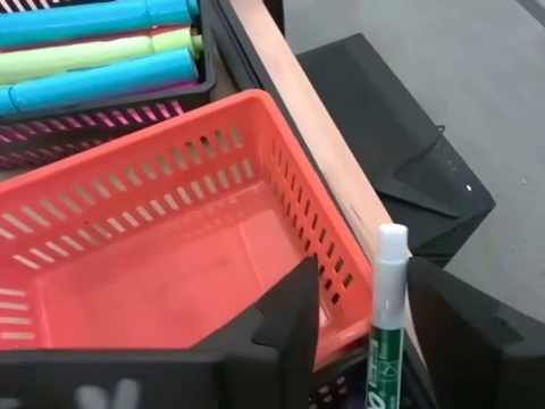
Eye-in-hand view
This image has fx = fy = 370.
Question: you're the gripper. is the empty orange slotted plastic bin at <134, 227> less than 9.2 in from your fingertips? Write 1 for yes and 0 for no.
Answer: 1

